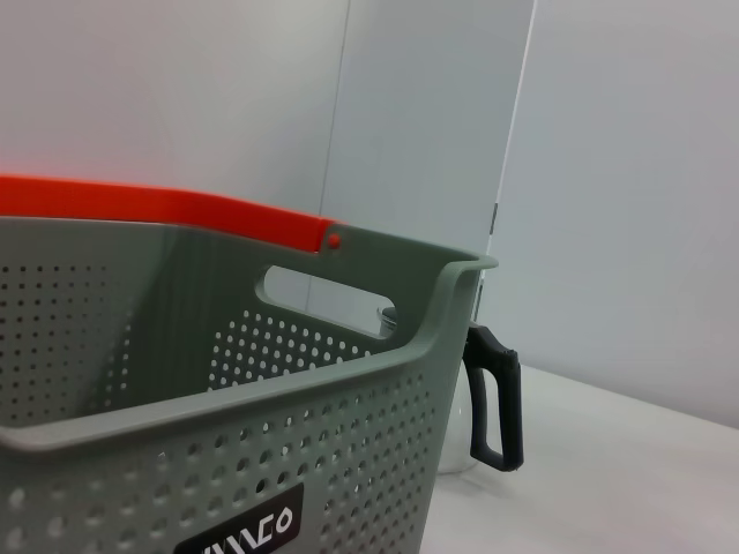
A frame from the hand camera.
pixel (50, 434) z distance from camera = 6.7 in
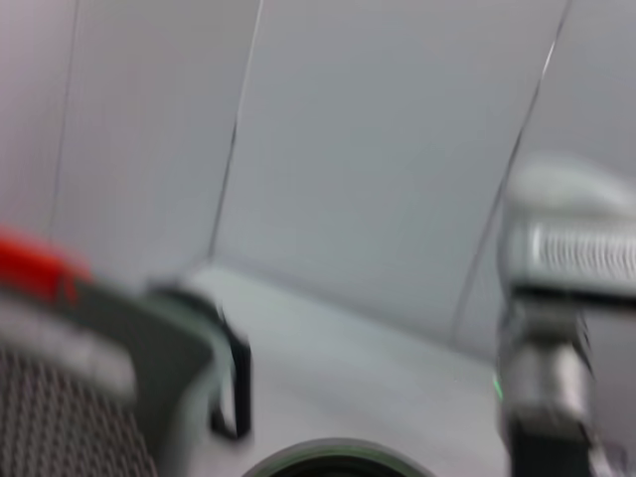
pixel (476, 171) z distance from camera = 33.0 in
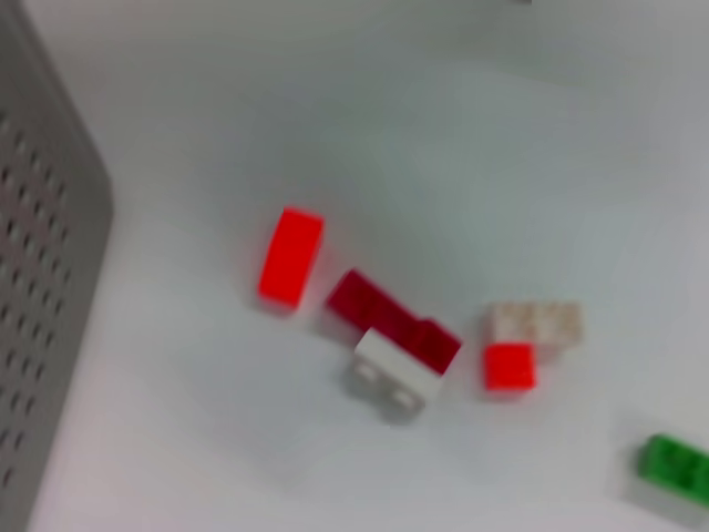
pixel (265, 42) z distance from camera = 11.5 in
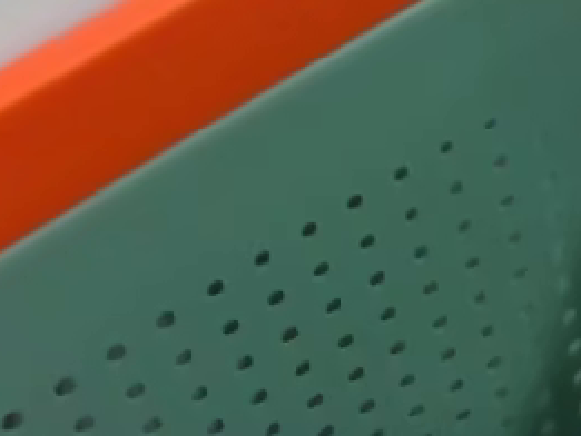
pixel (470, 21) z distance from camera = 9.1 in
